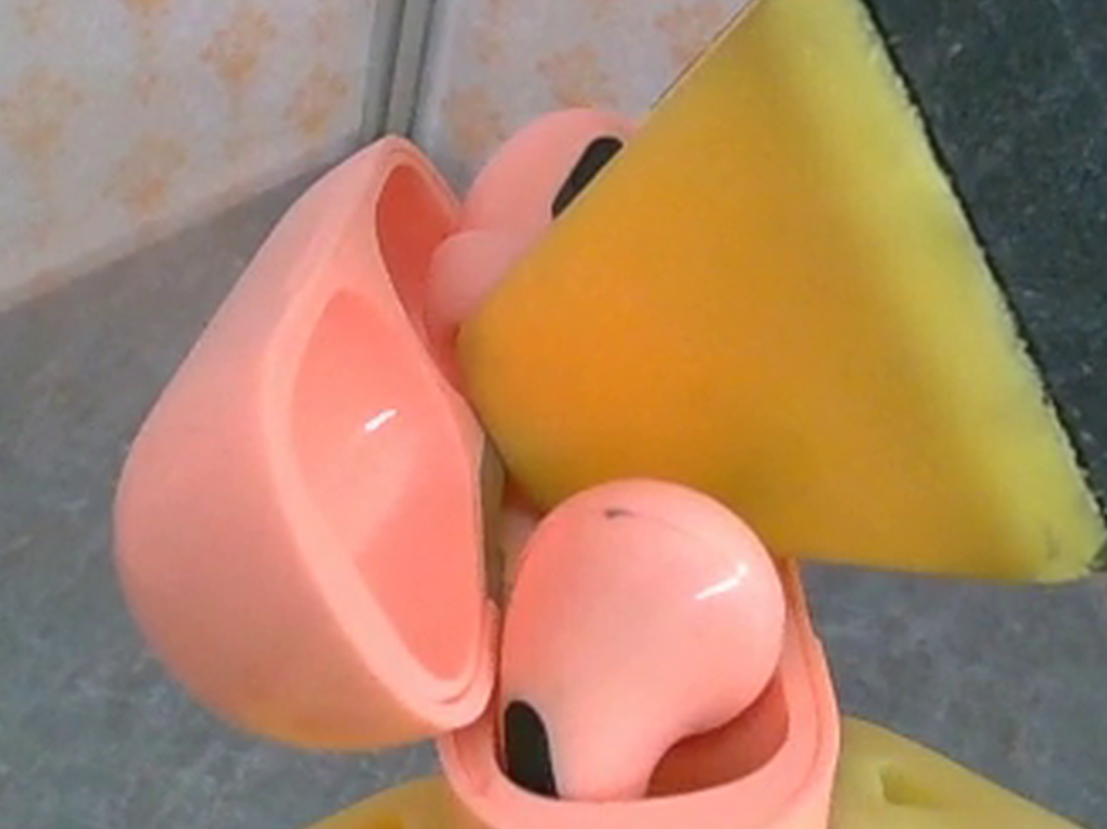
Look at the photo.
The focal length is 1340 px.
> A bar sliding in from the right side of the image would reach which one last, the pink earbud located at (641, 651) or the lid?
the lid
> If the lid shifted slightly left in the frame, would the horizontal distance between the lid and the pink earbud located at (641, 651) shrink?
no
